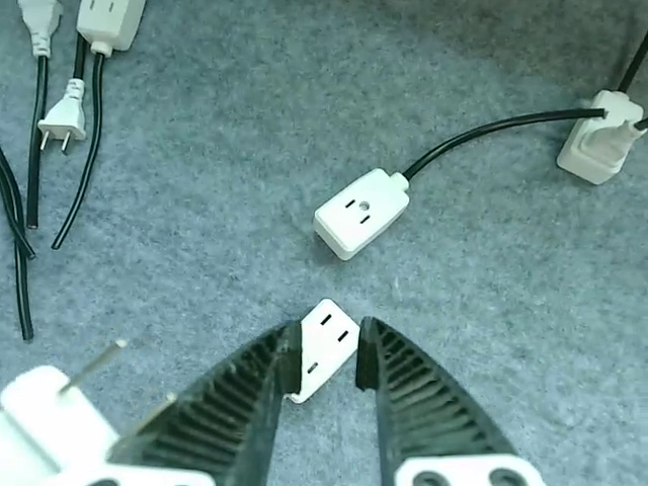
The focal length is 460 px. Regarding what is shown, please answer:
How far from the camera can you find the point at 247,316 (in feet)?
0.816

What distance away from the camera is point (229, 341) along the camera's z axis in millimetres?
246

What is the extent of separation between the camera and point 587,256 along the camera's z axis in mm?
262

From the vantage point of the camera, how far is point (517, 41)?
0.291 meters

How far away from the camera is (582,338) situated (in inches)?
9.90

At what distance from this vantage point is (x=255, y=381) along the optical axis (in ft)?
0.313

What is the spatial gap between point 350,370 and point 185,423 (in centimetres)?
16.8

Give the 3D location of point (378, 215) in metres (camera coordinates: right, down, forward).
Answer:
(0.022, -0.015, 0.240)

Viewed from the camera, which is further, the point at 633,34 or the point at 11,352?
the point at 633,34

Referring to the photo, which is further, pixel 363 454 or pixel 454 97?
pixel 454 97

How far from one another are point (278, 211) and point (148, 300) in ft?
0.283

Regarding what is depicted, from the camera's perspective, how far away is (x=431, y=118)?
0.916ft

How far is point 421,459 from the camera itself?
77 millimetres

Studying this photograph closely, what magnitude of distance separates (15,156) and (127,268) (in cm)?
9.7

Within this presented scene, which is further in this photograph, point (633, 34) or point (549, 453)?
point (633, 34)

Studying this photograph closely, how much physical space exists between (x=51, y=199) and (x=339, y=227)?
166 millimetres

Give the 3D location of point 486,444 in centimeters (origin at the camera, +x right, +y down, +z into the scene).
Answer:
(2.7, 3.6, 8.1)

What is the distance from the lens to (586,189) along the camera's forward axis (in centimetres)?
27.1

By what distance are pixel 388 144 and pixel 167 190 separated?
132 mm

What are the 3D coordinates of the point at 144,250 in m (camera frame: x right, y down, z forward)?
(-0.107, 0.004, 0.255)

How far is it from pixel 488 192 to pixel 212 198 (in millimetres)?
161
